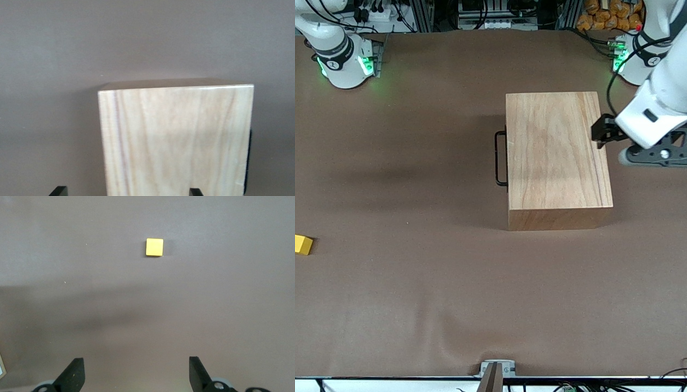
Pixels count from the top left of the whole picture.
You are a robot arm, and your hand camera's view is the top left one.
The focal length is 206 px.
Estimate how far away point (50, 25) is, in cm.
49.5
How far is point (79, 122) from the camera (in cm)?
55.9
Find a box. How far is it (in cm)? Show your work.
Pixel: (174, 161)
Opposite edges: (105, 169), (246, 164)
Size in pixels = sqrt((246 - 105)**2 + (169 - 164)**2) = 141 px
Physical size ~ 25.9 cm
Distance from the camera = focal length * physical size / size in pixels = 206 * 25.9 / 141 = 37.8 cm
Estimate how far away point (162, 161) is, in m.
0.37
